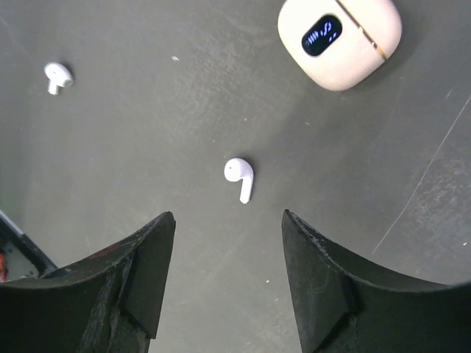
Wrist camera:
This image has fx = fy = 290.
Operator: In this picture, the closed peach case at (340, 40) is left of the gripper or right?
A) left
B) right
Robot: B
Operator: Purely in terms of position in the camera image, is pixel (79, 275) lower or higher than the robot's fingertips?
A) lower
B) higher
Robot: A
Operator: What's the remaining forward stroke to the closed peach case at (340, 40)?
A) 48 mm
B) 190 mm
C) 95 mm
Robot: A
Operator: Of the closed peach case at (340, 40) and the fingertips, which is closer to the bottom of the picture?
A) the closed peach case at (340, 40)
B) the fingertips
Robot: B
